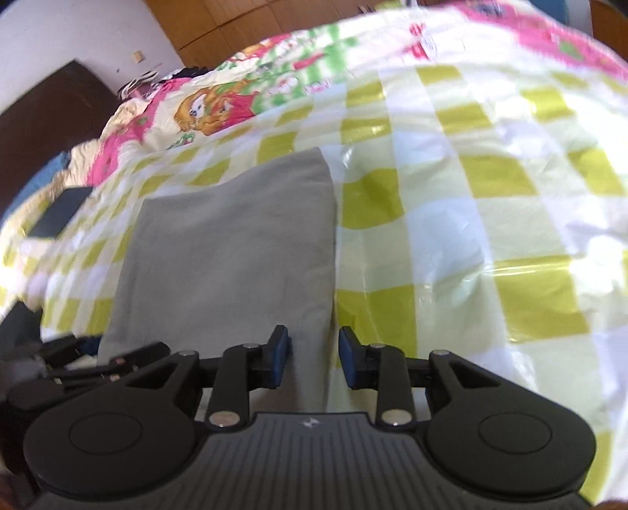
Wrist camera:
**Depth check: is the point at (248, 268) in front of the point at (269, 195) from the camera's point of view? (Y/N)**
Y

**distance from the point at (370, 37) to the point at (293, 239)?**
640mm

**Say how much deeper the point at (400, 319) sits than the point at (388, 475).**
136mm

